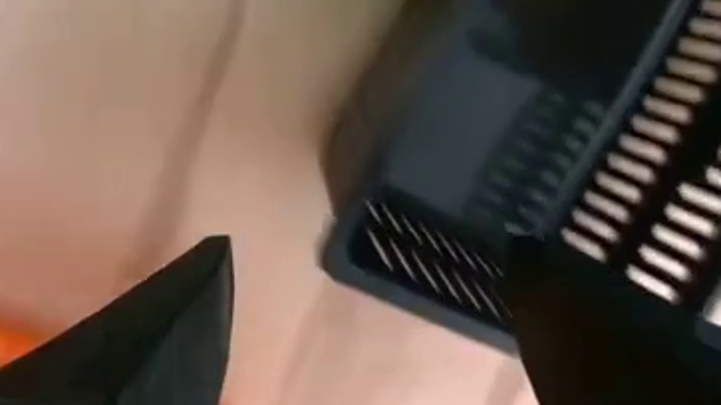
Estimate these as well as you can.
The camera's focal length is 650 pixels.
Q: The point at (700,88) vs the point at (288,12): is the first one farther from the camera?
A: yes
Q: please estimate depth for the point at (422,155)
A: 19.0 cm
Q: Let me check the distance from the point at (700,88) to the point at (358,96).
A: 10.1 cm
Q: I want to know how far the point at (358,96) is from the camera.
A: 17.4 cm
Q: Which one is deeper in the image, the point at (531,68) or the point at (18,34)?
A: the point at (531,68)
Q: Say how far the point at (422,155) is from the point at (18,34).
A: 11.1 cm
